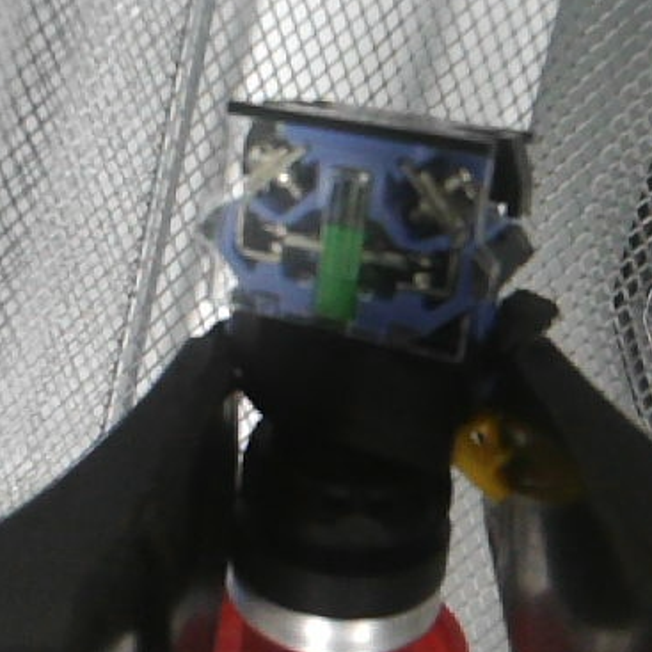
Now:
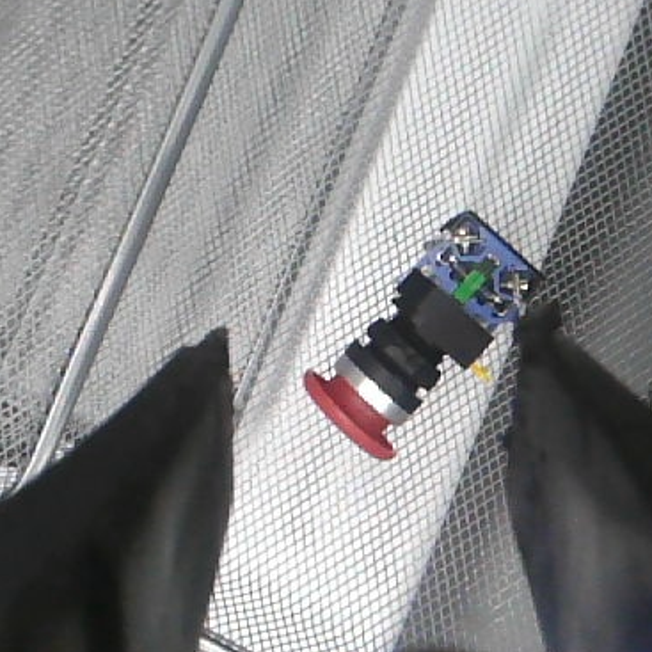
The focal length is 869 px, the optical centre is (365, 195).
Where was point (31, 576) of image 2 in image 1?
on the gripper
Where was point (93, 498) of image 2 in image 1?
on the gripper
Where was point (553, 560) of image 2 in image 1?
on the gripper
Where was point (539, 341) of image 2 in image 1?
on the gripper
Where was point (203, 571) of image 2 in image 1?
on the gripper
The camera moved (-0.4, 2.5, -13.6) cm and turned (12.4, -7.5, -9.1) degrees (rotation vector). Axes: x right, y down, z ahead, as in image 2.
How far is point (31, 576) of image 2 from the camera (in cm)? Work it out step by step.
Same point in image 1: it moves with the camera, so can't triangulate
Depth by eye: about 6.3 cm
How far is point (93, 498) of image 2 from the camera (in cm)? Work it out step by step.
Same point in image 1: it moves with the camera, so can't triangulate
Depth by eye: about 7.5 cm
